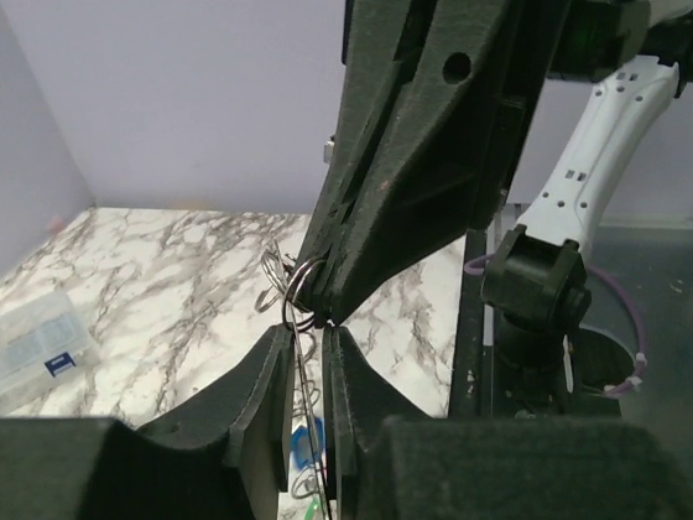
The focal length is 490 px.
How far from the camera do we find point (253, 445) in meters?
0.074

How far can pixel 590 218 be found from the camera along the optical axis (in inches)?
16.64

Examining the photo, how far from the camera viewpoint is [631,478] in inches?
1.21

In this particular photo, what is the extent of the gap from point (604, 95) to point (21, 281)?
0.820m

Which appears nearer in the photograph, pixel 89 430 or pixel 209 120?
pixel 89 430

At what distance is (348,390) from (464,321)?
1.672ft

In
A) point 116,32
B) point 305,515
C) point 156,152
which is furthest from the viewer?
point 156,152

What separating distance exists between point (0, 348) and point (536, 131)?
2.477ft

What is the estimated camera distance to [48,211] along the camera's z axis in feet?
2.789

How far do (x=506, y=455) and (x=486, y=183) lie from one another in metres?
0.161

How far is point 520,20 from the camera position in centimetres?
15.7

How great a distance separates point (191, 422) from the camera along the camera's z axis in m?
0.074

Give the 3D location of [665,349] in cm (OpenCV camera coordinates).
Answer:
(33.4, 9.4, 51.0)

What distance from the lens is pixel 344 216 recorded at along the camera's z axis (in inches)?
5.62

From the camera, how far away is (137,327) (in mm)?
625

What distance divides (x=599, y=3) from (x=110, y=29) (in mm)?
778

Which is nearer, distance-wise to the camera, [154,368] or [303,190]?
[154,368]

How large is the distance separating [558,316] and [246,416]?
1.314 ft

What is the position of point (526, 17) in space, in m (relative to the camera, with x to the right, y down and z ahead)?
(0.057, -0.077, 0.157)

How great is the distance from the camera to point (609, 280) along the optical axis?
23.45 inches

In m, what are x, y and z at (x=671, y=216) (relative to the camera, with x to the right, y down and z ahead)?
(0.457, -0.061, 0.692)

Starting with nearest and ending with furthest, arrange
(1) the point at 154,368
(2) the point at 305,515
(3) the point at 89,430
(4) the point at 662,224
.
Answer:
(3) the point at 89,430
(2) the point at 305,515
(1) the point at 154,368
(4) the point at 662,224
